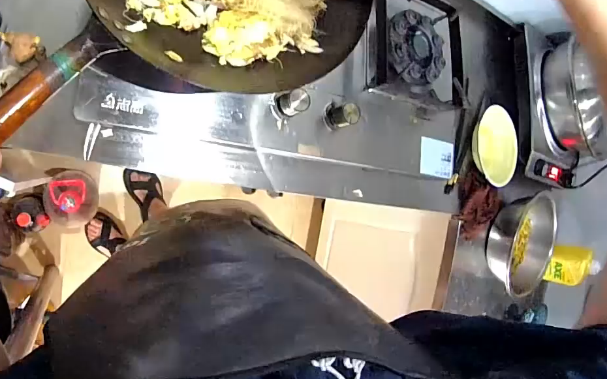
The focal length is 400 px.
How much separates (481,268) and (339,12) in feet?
2.220

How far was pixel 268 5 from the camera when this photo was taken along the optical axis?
1.508ft

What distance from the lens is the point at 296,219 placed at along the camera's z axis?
1.429 metres

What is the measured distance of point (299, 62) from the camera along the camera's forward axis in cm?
47.2

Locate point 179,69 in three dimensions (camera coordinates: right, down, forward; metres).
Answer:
(-0.125, -0.123, 0.384)

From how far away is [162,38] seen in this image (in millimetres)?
403

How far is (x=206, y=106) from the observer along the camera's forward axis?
1.393m

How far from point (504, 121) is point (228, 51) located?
66.1cm

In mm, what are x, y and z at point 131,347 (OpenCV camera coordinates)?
(-103, 104, 226)

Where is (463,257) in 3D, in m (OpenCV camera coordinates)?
(0.357, 0.151, 0.825)

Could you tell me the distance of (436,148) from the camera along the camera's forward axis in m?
0.754

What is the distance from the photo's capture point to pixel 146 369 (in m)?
0.208

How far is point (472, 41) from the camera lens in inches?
34.42

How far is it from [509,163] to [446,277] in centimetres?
28.1

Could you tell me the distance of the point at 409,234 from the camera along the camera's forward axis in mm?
1019
